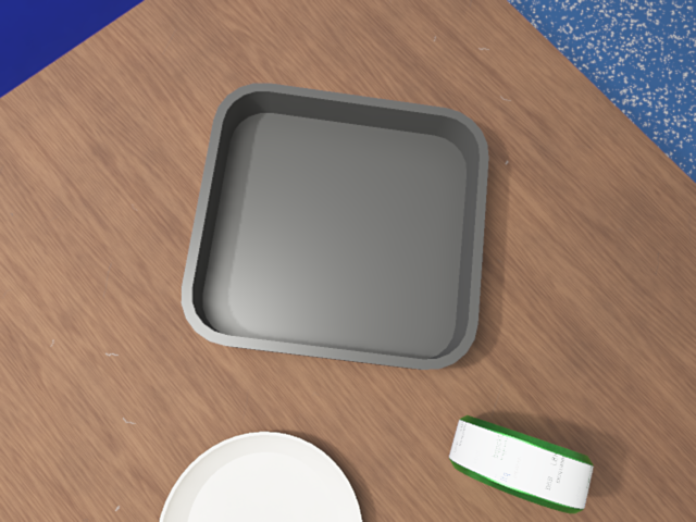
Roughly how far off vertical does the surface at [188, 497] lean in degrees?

47

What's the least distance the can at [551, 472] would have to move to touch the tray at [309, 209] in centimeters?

3

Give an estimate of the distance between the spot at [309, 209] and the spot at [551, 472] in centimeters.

24

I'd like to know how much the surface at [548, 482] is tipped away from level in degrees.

2

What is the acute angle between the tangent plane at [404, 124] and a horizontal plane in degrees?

90

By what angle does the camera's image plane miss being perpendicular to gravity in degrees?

12

